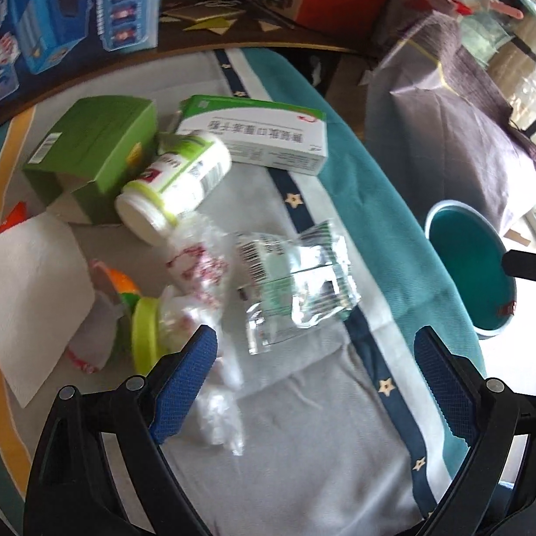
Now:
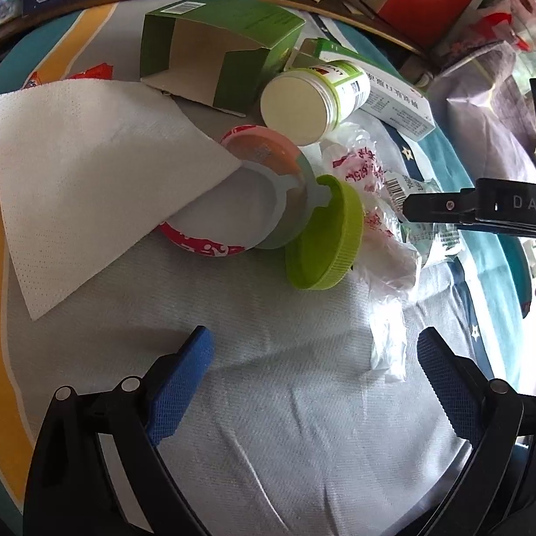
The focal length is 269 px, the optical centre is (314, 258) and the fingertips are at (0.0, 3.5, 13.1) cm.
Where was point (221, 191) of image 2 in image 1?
[94, 315]
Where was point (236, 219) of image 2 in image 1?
[104, 338]
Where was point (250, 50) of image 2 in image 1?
[83, 186]
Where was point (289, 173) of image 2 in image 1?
[119, 302]
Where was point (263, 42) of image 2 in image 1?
[90, 174]
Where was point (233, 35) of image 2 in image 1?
[69, 175]
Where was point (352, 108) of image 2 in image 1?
[199, 193]
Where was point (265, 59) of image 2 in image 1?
[98, 187]
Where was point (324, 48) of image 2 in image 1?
[188, 114]
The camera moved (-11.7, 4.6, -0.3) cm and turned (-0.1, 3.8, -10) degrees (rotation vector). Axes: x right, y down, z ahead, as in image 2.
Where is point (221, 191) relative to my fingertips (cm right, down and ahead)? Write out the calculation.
Match in image 1: (94, 315)
Lens distortion: too large to triangulate
Depth by eye ≈ 11.8 cm
Right of the camera ≈ -4.3 cm
Down from the camera ≈ -3.1 cm
From the fingertips = (right, down, depth) - fingertips = (-4.3, -3.1, 11.8) - (0.0, 3.5, 13.1) = (-4.3, -6.6, -1.3) cm
Between the fingers? no
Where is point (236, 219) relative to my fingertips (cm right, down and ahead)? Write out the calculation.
Match in image 1: (104, 338)
Lens distortion: too large to triangulate
Depth by eye ≈ 11.2 cm
Right of the camera = (x - centre x) · depth / focal length = (236 - 314) · 11.2 / 269 = -3.2 cm
Down from the camera = (y - centre y) · depth / focal length = (219 - 258) · 11.2 / 269 = -1.6 cm
From the fingertips = (right, down, depth) - fingertips = (-3.2, -1.6, 11.2) - (0.0, 3.5, 13.1) = (-3.2, -5.1, -1.9) cm
Between the fingers? no
